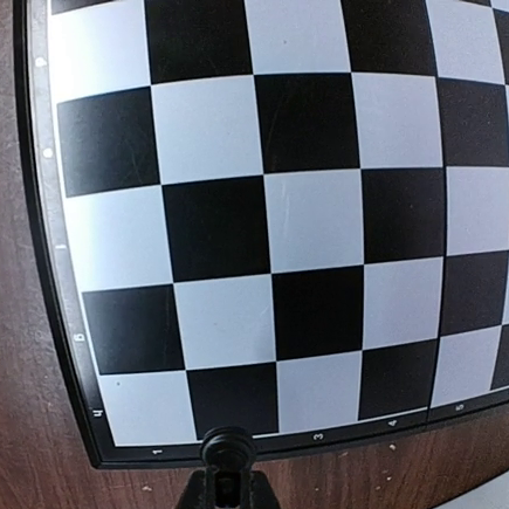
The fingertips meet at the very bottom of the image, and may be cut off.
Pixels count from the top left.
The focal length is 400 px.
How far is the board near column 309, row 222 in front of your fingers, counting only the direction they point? About 56 mm
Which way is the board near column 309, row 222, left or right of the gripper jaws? Right
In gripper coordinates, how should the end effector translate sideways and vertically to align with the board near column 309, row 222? Right by 26 mm; up by 54 mm
